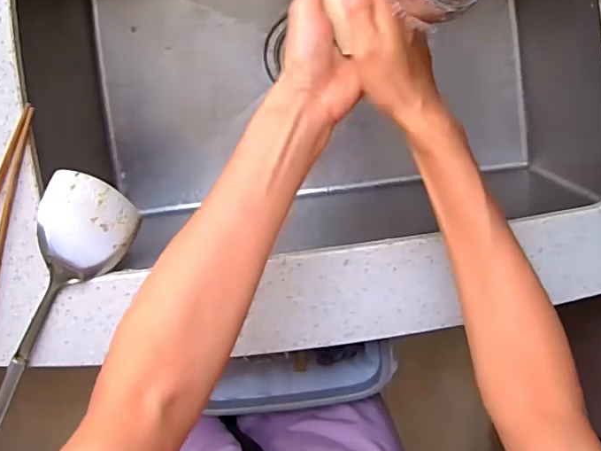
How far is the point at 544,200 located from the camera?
27.15 inches

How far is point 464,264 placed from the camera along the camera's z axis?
0.368 metres

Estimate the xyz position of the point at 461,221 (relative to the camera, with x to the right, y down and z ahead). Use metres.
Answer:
(0.109, -0.002, 0.362)

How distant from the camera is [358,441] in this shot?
597 mm

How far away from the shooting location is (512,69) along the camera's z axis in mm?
668

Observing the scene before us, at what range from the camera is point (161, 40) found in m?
0.642

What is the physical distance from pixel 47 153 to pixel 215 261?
365 mm

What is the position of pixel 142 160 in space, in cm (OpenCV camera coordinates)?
(-20.9, -8.2, 69.5)

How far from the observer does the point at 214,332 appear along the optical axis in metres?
0.336

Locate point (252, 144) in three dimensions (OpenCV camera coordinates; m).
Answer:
(-0.032, -0.053, 0.358)

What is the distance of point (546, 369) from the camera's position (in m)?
0.336

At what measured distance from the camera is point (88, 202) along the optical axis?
1.594 feet

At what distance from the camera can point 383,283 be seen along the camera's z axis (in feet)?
1.625
